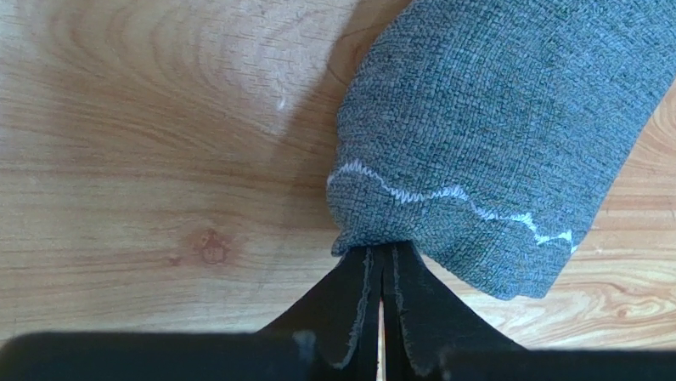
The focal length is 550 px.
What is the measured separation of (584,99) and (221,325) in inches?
4.30

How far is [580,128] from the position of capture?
0.13 meters

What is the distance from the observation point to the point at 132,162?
0.12m

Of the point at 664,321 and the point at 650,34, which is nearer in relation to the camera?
the point at 650,34

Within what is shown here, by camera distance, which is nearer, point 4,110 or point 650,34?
point 4,110

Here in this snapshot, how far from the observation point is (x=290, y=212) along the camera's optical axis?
0.14 m

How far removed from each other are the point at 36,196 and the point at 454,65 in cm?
9.1

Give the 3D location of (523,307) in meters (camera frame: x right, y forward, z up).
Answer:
(0.069, 0.201, -0.043)

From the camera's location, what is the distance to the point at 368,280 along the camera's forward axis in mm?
101

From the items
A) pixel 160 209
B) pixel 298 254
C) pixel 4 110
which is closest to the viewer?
pixel 4 110

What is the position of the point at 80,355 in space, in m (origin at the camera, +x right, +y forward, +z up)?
(-0.015, 0.034, -0.010)

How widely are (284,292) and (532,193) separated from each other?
7.1 cm

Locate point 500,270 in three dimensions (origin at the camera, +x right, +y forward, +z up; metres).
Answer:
(0.041, 0.137, -0.020)

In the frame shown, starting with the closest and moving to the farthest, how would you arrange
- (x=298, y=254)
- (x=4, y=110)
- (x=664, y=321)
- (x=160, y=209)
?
(x=4, y=110)
(x=160, y=209)
(x=298, y=254)
(x=664, y=321)

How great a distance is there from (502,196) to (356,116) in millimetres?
39

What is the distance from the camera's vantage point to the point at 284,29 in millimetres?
122

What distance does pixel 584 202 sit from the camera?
14.1cm

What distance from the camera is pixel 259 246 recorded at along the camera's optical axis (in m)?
0.14

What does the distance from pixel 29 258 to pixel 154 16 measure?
0.188ft

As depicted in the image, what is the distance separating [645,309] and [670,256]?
2.8 centimetres

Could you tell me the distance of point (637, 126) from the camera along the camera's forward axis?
0.14 m

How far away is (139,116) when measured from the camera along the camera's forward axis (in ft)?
0.39

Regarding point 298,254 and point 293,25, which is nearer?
point 293,25
